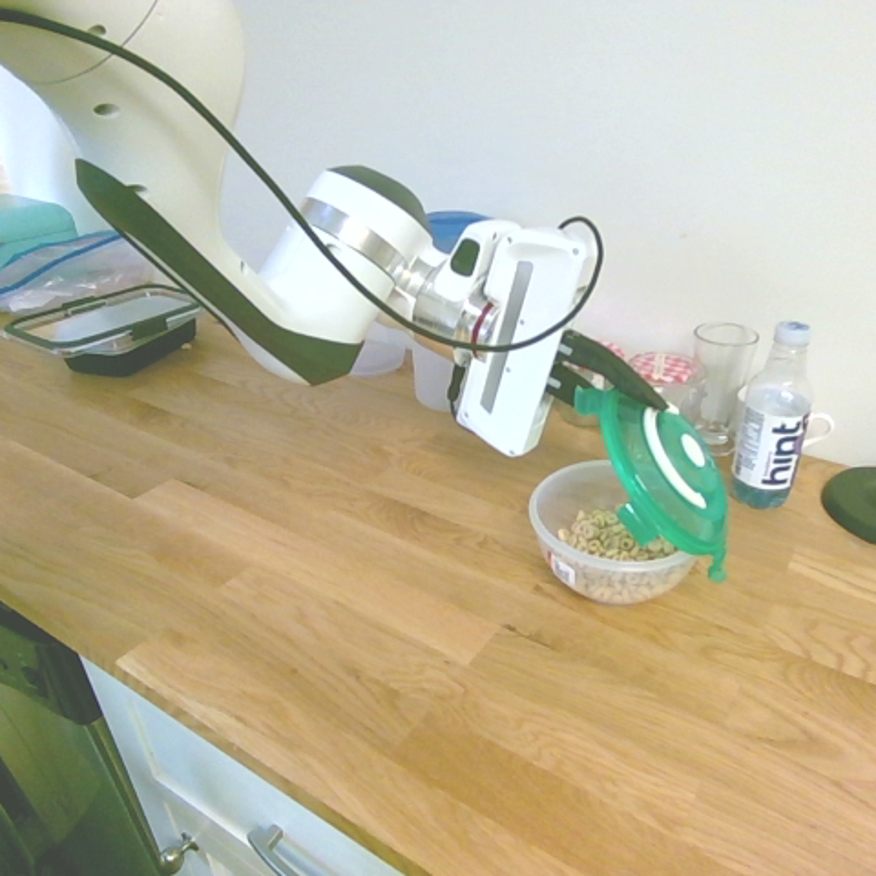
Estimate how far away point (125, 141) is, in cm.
36.3
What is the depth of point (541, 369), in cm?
59.6
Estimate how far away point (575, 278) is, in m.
0.561
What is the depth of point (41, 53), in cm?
31.5
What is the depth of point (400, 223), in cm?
55.3
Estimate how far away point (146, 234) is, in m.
0.403
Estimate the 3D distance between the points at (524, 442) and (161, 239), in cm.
33.5
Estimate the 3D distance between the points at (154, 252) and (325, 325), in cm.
14.1
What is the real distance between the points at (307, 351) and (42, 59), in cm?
24.8
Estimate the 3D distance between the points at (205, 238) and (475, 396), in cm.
27.5
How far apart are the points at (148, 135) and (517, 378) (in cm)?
32.9
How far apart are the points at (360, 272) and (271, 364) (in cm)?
9.8
